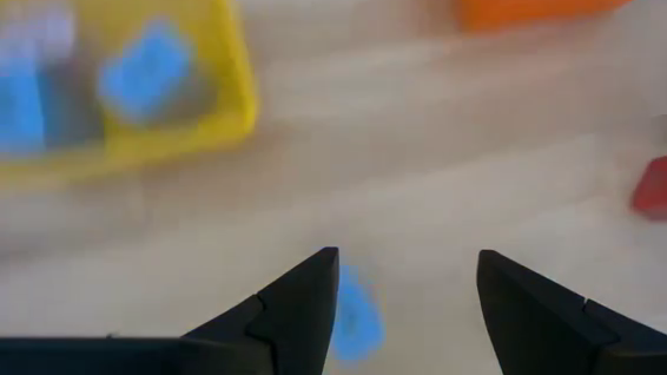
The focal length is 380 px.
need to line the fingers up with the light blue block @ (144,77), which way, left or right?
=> Going by the photo, left.
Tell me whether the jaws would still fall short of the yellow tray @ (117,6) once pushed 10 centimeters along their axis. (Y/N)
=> Y
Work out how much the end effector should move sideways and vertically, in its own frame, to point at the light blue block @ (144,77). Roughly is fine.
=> The gripper should go 13 centimeters to the left and 5 centimeters up.
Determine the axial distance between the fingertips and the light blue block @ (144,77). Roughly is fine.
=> Looks like 11 centimeters.
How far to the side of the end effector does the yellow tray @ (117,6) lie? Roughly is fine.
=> About 18 centimeters to the left, I think.
